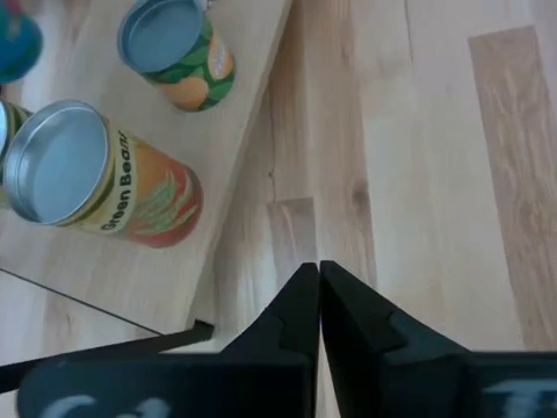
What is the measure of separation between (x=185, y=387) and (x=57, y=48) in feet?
1.612

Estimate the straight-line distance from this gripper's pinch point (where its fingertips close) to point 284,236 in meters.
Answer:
0.191

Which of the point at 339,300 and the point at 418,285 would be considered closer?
the point at 339,300

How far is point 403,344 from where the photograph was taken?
6.0cm

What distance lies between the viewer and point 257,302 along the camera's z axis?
0.295 metres

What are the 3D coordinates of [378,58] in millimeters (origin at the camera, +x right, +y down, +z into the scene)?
(83, -124, 310)

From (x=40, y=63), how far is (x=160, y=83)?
0.868 feet

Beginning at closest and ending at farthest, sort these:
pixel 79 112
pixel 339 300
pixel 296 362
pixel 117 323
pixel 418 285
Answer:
pixel 296 362 < pixel 339 300 < pixel 79 112 < pixel 418 285 < pixel 117 323

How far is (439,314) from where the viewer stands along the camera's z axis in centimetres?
25.8

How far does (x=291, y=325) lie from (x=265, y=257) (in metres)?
0.235

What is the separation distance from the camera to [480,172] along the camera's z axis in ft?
0.883

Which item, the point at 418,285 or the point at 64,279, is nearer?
the point at 418,285

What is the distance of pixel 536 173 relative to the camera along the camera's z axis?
0.850 ft

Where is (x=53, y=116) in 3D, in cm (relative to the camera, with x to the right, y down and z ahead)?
(-12.2, -5.0, 20.4)

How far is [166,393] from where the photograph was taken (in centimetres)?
3.6

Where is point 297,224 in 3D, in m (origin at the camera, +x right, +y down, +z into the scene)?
(0.015, 0.012, 0.299)

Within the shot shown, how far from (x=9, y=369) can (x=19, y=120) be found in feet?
0.470

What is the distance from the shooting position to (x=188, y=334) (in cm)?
27.0

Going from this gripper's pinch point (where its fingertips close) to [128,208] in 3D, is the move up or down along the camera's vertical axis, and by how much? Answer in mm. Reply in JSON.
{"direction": "up", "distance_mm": 21}

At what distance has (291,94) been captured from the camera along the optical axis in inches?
12.77

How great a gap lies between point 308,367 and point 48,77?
48.3 cm

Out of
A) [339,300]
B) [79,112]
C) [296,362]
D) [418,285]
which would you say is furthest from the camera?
[418,285]

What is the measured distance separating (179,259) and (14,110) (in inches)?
5.29

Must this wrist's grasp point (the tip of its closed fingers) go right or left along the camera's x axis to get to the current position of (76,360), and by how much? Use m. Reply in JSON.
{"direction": "left", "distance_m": 0.030}

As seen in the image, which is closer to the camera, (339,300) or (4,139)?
(339,300)

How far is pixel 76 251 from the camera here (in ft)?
0.976

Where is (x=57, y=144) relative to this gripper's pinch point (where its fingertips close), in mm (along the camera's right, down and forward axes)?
(-128, -55, 90)
